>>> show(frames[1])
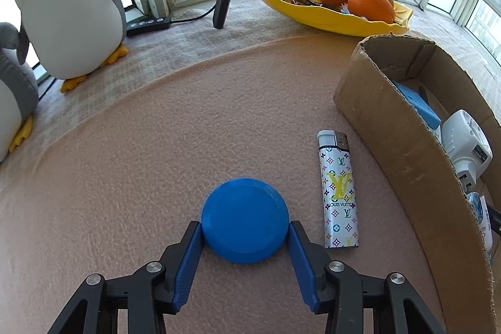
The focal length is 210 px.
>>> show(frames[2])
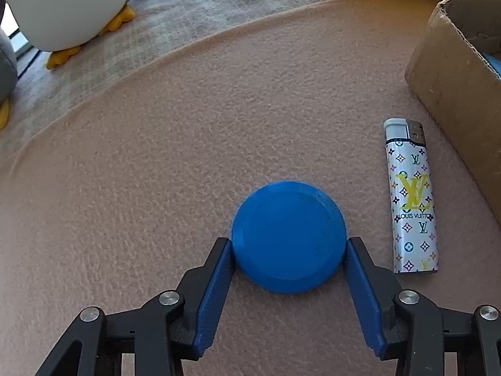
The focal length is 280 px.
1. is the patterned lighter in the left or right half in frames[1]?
right
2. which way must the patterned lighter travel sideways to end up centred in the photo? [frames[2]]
left
